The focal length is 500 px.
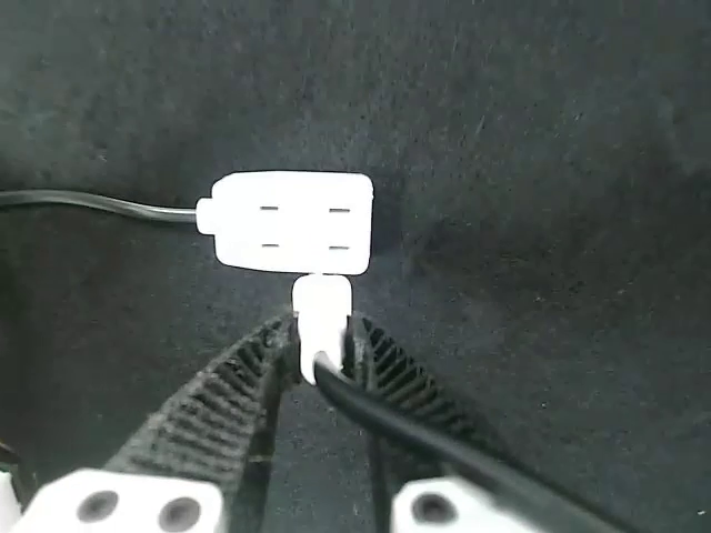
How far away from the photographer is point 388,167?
168mm

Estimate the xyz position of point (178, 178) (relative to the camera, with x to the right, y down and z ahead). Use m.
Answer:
(-0.059, -0.028, 0.174)

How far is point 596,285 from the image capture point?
17.5 centimetres

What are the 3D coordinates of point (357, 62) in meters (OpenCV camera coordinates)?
(0.002, -0.062, 0.159)

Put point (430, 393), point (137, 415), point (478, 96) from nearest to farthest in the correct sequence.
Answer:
point (430, 393)
point (478, 96)
point (137, 415)

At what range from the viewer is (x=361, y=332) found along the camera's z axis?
123mm

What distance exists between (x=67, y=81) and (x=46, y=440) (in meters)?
0.144

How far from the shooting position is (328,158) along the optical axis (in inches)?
6.63

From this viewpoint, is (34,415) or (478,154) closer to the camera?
(478,154)

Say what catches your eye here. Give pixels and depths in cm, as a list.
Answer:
- outlet socket [291,222]: 13.9 cm
- black lead [101,202]: 17.8 cm

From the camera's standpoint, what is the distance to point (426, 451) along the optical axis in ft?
0.279

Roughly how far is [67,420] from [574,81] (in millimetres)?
226

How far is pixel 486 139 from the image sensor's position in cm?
16.3

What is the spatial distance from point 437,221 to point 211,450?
11.1cm

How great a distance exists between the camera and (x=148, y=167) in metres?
0.174

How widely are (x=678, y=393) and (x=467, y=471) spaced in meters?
0.146

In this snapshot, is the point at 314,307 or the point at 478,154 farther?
the point at 478,154

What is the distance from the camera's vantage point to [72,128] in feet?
0.563
